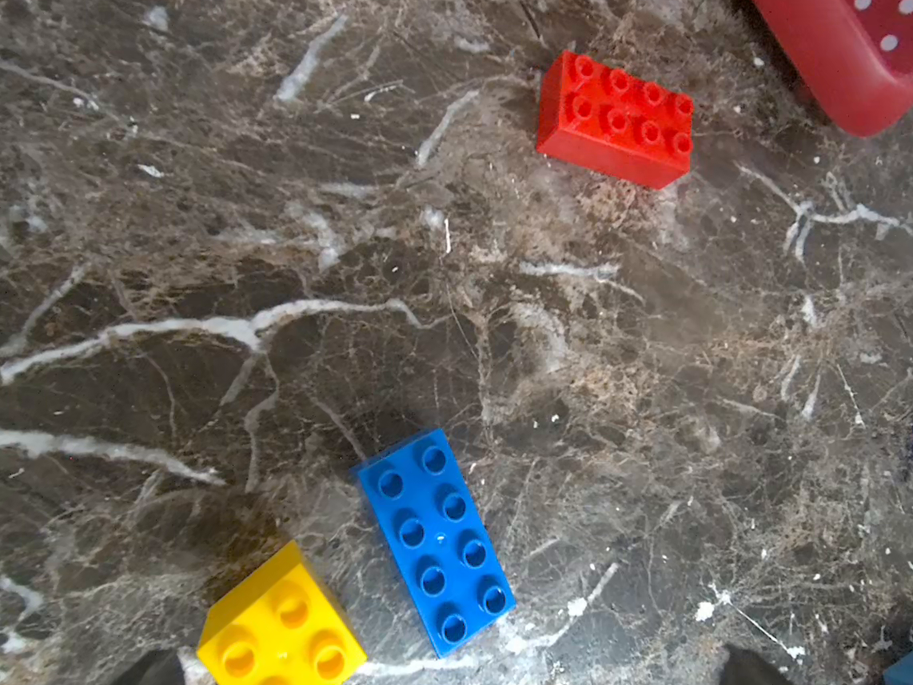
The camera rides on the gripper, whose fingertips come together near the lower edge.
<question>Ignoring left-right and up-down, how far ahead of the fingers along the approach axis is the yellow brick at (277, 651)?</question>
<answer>Estimated 3cm.</answer>
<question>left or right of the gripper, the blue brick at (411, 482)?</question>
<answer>It's left for the blue brick at (411, 482).</answer>
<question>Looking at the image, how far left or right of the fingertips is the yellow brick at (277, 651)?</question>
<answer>It comes to 5cm to the left.</answer>
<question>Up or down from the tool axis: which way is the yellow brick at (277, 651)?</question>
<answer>It's down.</answer>
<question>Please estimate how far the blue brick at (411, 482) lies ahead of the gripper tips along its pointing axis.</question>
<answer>It's 8cm.</answer>
